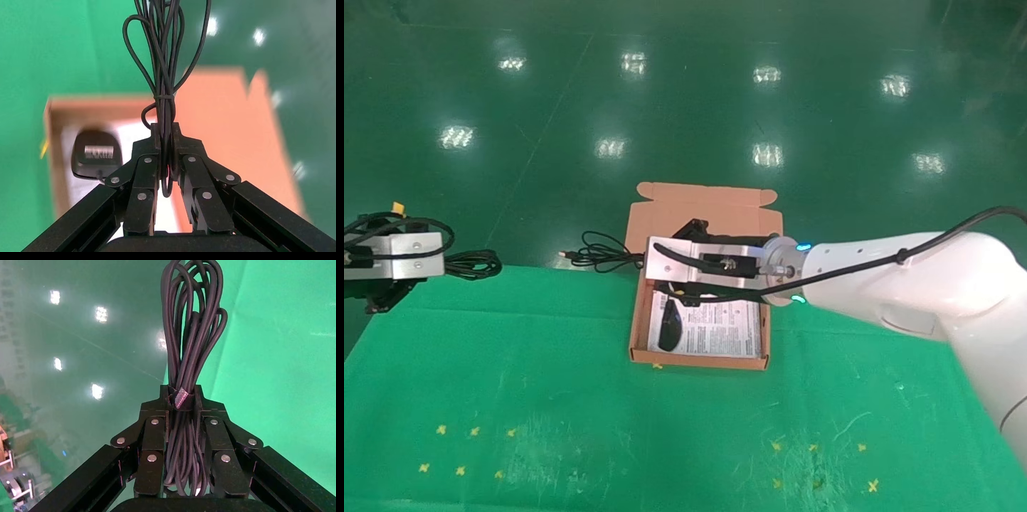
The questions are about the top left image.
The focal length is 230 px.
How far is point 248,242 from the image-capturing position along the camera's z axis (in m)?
0.068

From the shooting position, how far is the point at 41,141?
28.5cm

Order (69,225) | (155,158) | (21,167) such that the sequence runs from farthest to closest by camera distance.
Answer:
(21,167) → (155,158) → (69,225)

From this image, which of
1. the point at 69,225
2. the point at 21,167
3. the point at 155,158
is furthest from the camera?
the point at 21,167

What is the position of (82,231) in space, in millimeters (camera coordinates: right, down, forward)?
(-30, 37, 78)

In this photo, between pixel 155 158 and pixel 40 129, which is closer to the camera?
pixel 155 158

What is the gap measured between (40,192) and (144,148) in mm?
216

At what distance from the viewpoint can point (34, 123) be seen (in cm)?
28.5

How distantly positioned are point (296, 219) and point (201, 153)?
0.052 meters

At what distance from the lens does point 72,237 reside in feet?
0.239

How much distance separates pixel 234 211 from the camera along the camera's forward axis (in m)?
0.100

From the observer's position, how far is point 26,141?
274 mm

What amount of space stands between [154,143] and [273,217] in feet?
0.233

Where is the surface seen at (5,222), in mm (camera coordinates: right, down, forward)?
(-183, 108, 241)

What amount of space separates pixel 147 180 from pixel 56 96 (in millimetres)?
264

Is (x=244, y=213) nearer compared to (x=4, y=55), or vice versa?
(x=244, y=213)

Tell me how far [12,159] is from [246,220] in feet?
0.899

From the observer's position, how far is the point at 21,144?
0.884 ft

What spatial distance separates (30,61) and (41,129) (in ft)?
0.319

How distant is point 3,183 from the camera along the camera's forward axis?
0.815 ft

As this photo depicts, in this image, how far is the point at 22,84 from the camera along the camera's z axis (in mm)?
288

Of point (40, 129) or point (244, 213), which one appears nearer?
point (244, 213)

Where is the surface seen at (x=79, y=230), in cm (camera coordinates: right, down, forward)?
(-3.0, 3.6, 7.6)
